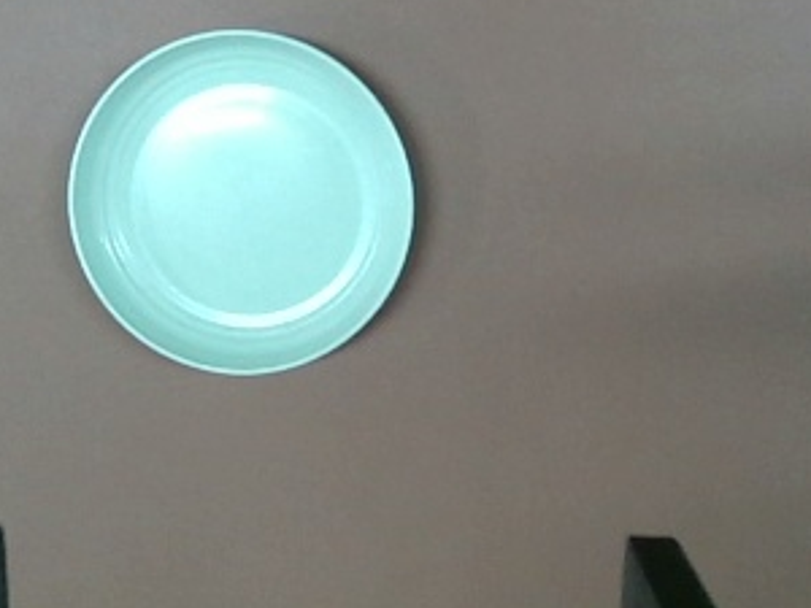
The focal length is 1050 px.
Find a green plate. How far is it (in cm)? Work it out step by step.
Position in the image: (241, 201)
Opposite edges: (118, 79), (364, 325)
Span in pixels = sqrt((364 - 118)^2 + (325 - 79)^2) = 348 px
Actual span: about 20.1 cm
Depth = focal length * actual span / span in pixels = 1050 * 20.1 / 348 = 60.6 cm
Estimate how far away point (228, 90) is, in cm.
61.4
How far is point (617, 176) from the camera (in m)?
0.616
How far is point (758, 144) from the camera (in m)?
0.610
